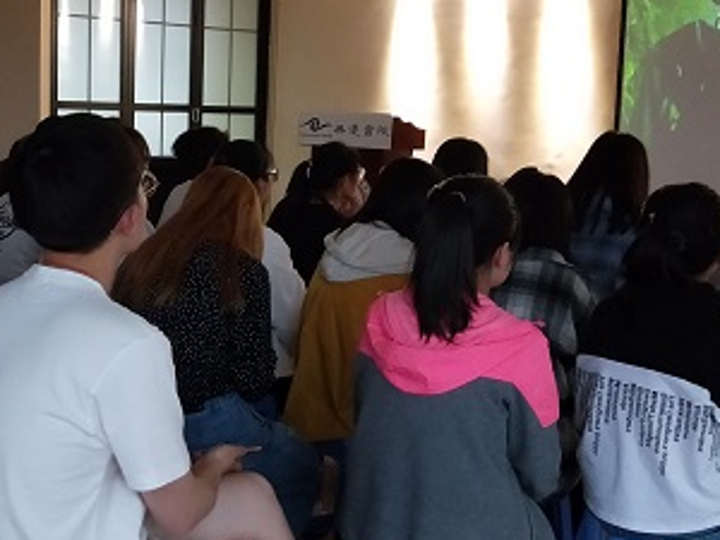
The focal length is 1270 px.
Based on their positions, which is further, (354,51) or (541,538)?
(354,51)

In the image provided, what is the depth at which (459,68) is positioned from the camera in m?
8.10

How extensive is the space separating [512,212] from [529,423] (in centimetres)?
40

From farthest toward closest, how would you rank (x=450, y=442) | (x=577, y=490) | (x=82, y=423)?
(x=577, y=490) → (x=450, y=442) → (x=82, y=423)

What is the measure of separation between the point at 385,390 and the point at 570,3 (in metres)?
5.58

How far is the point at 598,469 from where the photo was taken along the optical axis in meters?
2.67

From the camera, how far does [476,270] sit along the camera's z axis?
236 cm

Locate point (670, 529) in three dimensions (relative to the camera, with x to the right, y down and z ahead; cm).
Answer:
(61, 51, 261)

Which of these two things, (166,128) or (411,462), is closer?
(411,462)

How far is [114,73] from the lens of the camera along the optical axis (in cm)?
837

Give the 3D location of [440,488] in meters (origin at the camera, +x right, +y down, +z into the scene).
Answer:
(0.14, 0.39, 2.31)

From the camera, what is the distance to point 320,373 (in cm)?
316

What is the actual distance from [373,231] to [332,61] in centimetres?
579

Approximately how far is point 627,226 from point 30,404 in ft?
7.27

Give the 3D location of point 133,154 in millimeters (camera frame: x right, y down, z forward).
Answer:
(-347, -177, 1926)

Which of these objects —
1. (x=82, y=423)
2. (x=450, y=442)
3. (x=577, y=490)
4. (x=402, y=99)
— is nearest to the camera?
(x=82, y=423)

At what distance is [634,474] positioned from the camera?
2612mm

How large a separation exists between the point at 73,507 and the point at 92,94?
6.80 metres

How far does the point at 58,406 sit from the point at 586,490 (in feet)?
4.45

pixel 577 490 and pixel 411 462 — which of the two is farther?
pixel 577 490

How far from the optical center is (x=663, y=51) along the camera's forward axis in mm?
7057

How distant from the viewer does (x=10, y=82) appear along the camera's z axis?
305 inches

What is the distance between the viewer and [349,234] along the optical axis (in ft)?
10.3
